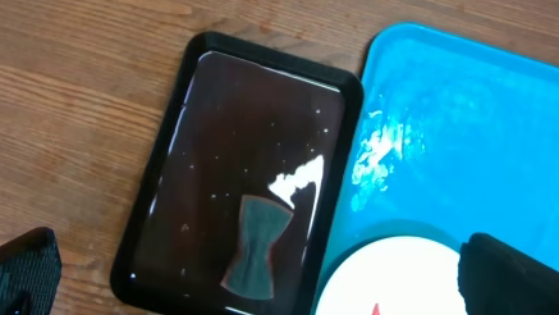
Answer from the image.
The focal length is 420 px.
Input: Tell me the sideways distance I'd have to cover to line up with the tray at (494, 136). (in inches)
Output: 10.2 inches right
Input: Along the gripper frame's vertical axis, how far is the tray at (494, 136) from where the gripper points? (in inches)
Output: 6.3 inches down
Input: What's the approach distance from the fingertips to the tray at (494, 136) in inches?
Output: 12.8 inches
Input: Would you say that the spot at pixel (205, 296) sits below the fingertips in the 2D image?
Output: yes
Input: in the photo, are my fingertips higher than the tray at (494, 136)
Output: no
